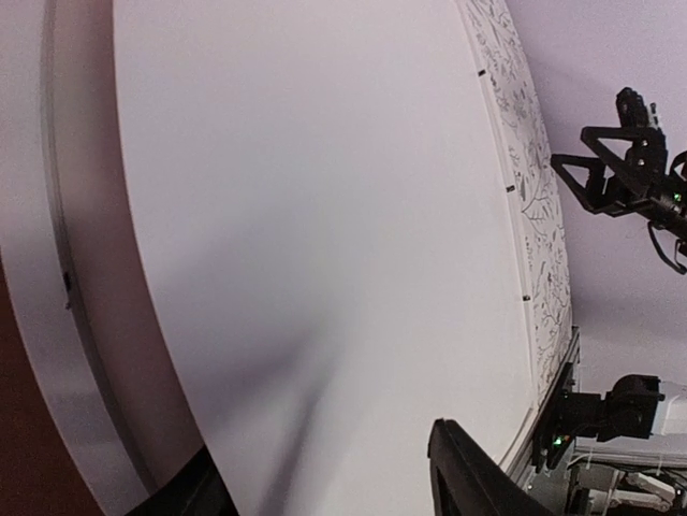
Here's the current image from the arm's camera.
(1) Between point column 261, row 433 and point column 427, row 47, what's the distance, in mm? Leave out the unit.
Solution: 252
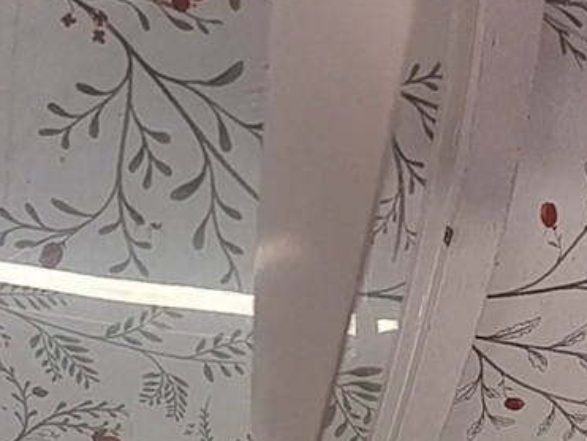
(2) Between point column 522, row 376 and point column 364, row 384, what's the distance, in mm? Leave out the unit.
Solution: 56
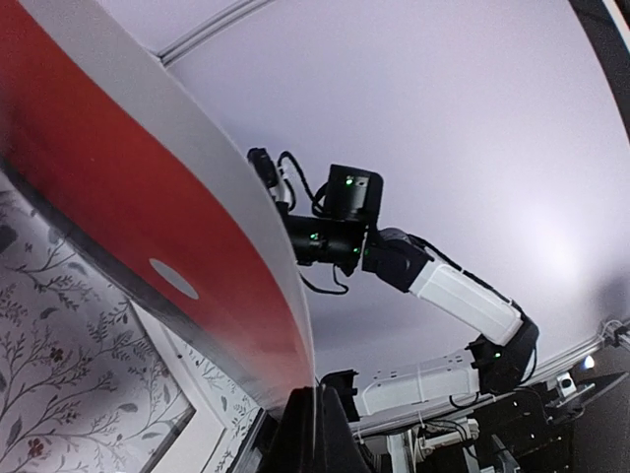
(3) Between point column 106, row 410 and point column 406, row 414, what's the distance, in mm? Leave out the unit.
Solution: 687
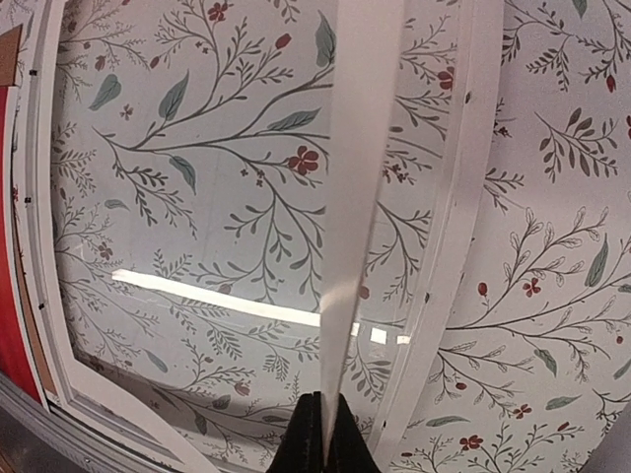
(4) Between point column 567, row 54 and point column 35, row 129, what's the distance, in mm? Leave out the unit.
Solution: 386
